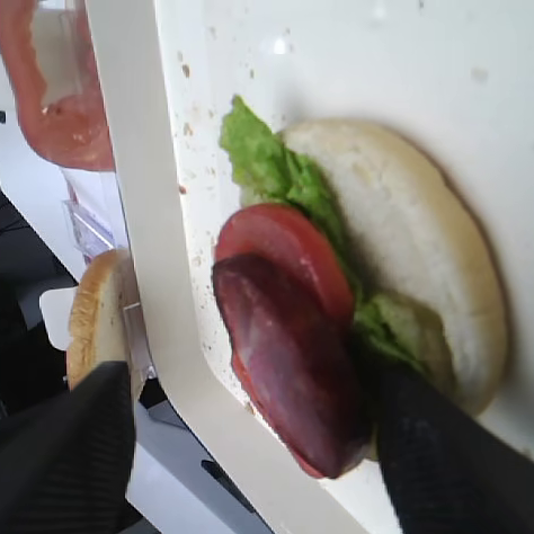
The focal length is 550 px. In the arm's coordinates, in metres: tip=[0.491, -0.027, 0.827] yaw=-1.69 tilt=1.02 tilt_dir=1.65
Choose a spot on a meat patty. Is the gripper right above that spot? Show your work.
Meat patty: at (293, 361)
Where the gripper would land: (294, 386)
Gap right in the picture ≈ -0.001 m
Gap up in the picture ≈ 0.008 m
Picture right, in the arm's axes = (cos(yaw), sin(yaw)) = (cos(-1.69), sin(-1.69)) = (-0.119, -0.993)
Picture up, in the arm's axes = (-sin(yaw), cos(yaw)) = (0.993, -0.119)
Move = gap right · picture right + gap up · picture up = -0.001 · (-0.119, -0.993) + 0.008 · (0.993, -0.119) = (0.008, 0.000) m
New position = tip + move = (0.491, -0.027) + (0.008, 0.000) = (0.499, -0.027) m
Distance to move = √(0.008² + 0.000²) = 0.008 m
Lined up (within 0.02 m)? 0.008 < 0.02, so yes
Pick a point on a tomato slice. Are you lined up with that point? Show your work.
Tomato slice: at (282, 254)
Where the gripper would land: (294, 386)
Gap right in the picture ≈ -0.018 m
Gap up in the picture ≈ 0.024 m
Picture right, in the arm's axes = (cos(yaw), sin(yaw)) = (cos(-1.69), sin(-1.69)) = (-0.119, -0.993)
Picture up, in the arm's axes = (-sin(yaw), cos(yaw)) = (0.993, -0.119)
Move = gap right · picture right + gap up · picture up = -0.018 · (-0.119, -0.993) + 0.024 · (0.993, -0.119) = (0.026, 0.015) m
New position = tip + move = (0.491, -0.027) + (0.026, 0.015) = (0.517, -0.012) m
Distance to move = √(0.026² + 0.015²) = 0.030 m
Lined up (within 0.02 m)? 0.030 ≥ 0.02, so no
